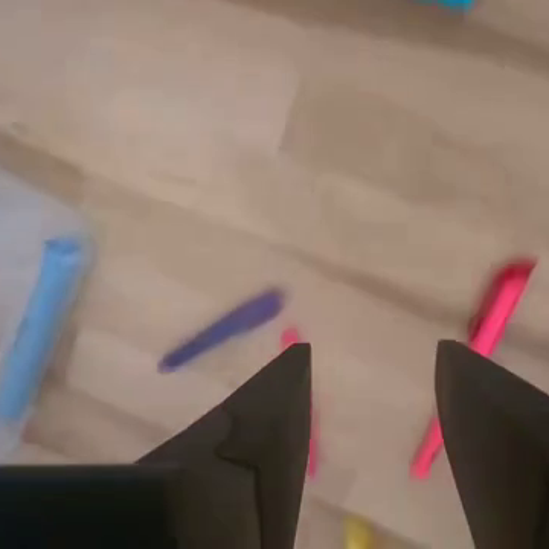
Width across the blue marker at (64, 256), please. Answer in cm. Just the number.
2.2
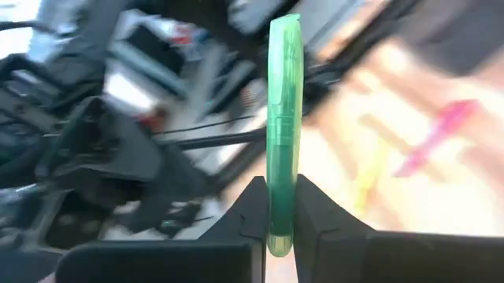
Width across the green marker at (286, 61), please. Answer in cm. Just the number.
1.2
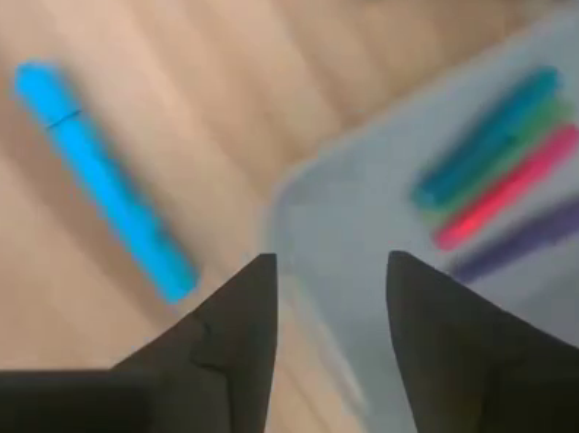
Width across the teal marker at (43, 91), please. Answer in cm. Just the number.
1.6
